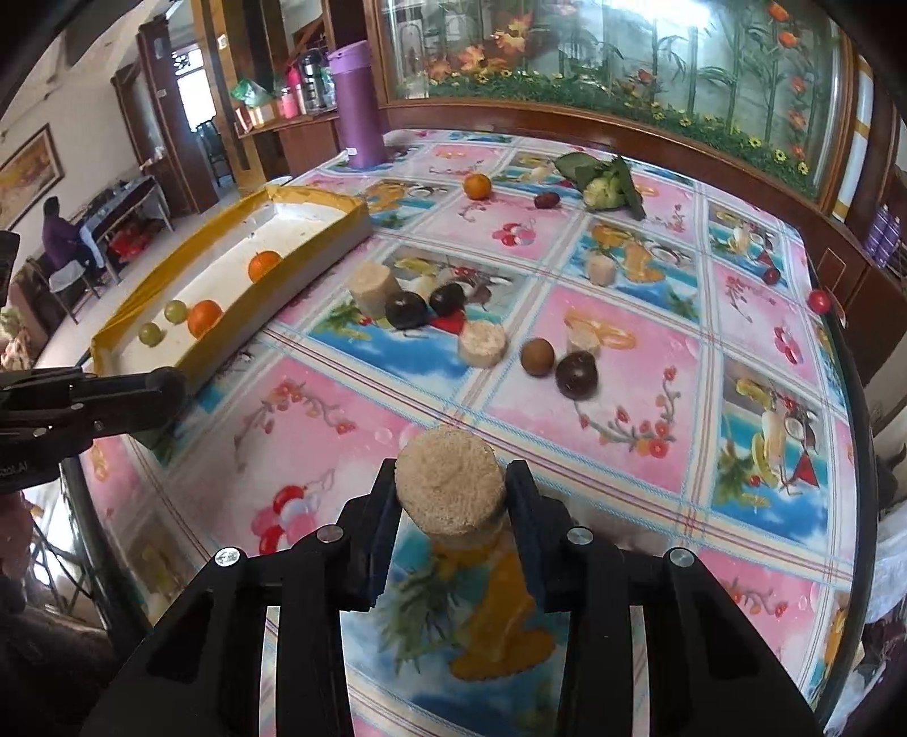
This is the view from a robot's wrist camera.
farther item, the beige cut chunk vs the brown fruit:
The brown fruit
the brown fruit width (real):
0.02 m
the orange depth:
0.34 m
